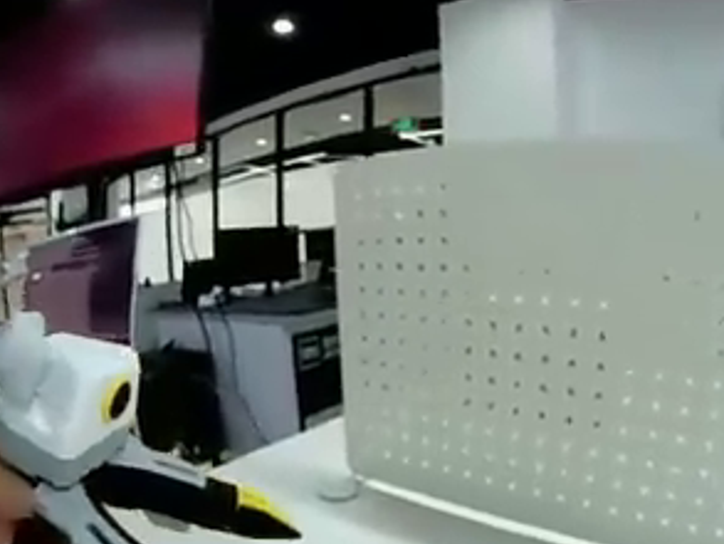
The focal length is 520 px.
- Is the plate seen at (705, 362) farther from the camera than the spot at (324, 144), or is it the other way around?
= spot at (324, 144)
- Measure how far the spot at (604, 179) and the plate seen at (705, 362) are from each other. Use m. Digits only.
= 0.17
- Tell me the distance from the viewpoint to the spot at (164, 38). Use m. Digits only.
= 0.65
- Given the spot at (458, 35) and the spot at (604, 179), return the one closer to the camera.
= spot at (604, 179)
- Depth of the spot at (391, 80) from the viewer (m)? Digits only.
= 4.07
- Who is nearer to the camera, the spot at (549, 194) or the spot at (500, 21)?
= spot at (549, 194)
